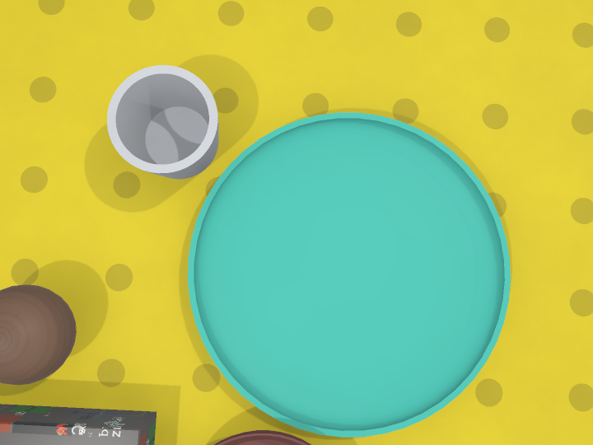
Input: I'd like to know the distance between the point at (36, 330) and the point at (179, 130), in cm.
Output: 14.6
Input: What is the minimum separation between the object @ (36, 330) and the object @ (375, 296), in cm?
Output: 6.8
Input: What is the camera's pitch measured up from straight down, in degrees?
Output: 5
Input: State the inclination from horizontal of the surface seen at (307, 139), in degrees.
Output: 22
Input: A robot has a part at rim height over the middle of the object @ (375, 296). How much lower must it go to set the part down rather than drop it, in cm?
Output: 1.1
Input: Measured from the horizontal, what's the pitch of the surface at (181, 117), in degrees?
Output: 0
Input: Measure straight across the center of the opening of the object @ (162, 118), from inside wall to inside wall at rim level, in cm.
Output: 5.2
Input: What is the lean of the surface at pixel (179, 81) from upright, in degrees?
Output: 6
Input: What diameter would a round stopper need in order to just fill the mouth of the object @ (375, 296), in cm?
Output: 19.2
